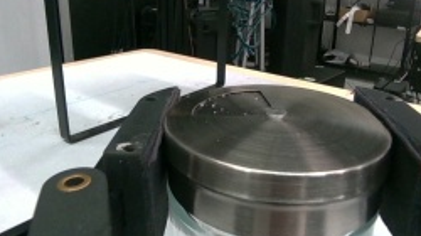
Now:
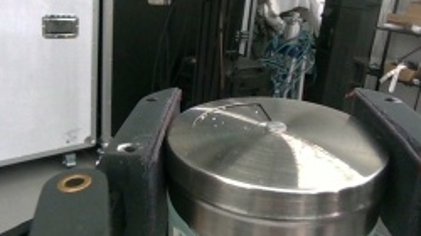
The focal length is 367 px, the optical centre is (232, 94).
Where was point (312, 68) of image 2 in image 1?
[271, 11]
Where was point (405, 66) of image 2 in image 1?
[358, 8]
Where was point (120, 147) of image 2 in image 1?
on the gripper
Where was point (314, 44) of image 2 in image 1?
out of view
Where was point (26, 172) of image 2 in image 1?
out of view
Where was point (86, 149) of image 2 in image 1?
hidden
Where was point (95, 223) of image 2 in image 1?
on the gripper
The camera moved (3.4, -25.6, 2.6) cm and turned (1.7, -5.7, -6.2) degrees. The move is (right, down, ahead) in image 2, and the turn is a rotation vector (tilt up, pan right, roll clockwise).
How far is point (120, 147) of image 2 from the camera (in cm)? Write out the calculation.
Match in image 1: it moves with the camera, so can't triangulate
Depth by eye ≈ 7.3 cm
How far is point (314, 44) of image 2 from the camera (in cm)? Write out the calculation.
Match in image 1: out of view, so can't triangulate
Depth by eye ≈ 244.9 cm
